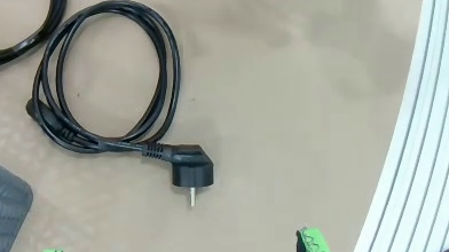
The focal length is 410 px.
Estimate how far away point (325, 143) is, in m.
0.40
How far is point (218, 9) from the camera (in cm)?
43.6
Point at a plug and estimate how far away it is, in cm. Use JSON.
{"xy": [191, 167], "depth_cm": 35.6}
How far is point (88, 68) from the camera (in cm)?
41.9
